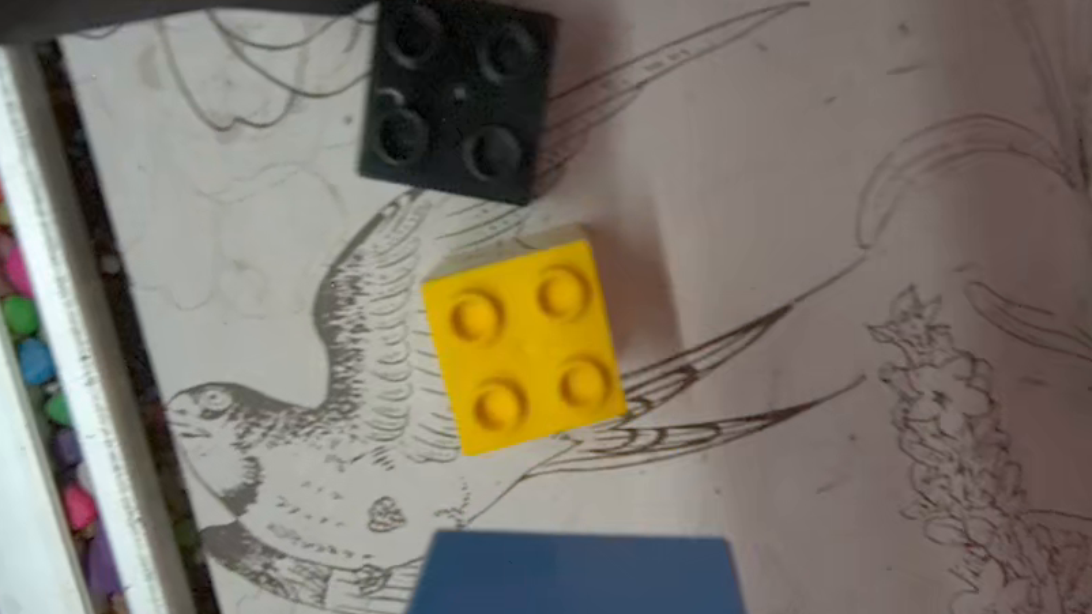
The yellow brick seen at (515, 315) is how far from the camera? Close to 16.7 centimeters.
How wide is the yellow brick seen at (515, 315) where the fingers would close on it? I'd say 3.1 centimeters.
